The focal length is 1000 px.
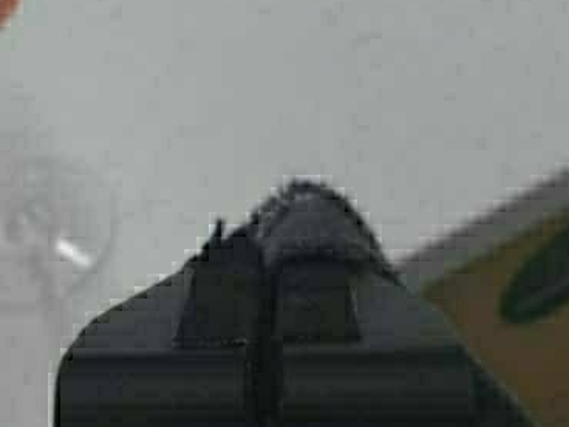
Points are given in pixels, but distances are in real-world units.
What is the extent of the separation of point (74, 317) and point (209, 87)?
0.124 m

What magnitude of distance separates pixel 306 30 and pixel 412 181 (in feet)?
0.330

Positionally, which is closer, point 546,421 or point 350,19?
point 350,19

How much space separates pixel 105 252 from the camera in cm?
40.1

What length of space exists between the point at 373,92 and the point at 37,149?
150mm

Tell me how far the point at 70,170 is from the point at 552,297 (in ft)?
0.837

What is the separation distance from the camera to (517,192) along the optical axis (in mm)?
394

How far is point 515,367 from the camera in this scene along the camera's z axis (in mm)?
564

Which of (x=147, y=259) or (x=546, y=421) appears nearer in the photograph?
(x=147, y=259)

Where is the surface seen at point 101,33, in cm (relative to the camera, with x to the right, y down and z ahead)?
(-8.8, -8.7, 47.3)

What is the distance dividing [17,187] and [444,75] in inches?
7.55

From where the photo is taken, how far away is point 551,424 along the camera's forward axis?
692 millimetres

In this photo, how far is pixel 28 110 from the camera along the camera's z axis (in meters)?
0.450

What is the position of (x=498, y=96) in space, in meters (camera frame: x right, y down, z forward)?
(0.092, -0.050, 0.422)

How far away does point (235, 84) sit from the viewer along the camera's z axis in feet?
1.460

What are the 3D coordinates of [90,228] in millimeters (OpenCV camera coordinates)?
(-80, 6, 409)

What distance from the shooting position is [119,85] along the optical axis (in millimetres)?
453

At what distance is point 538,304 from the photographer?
50.9 cm

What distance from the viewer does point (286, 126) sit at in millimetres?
427

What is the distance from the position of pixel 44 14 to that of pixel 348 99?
0.164m

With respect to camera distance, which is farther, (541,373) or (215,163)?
(541,373)
